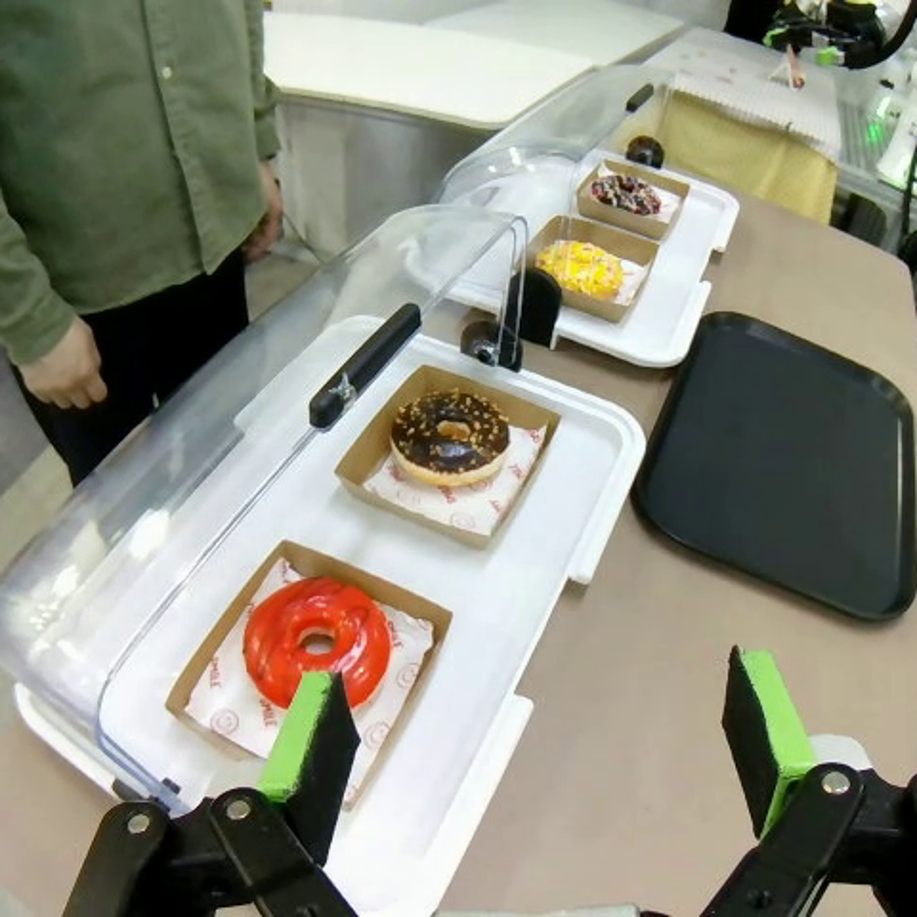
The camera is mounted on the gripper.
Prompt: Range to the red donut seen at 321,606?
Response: It's about 415 mm away.

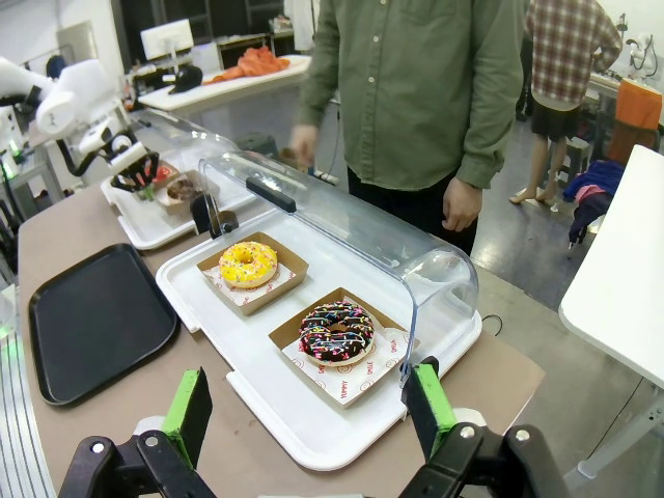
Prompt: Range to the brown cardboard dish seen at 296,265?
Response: It's about 589 mm away.

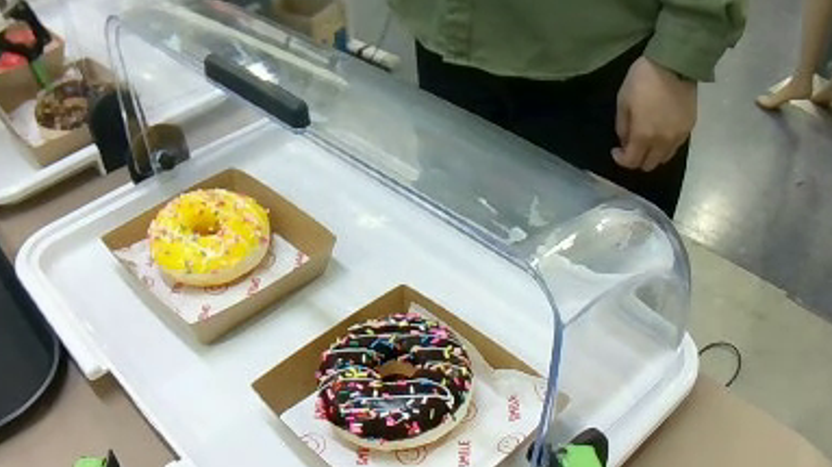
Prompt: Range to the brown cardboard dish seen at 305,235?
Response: It's about 594 mm away.

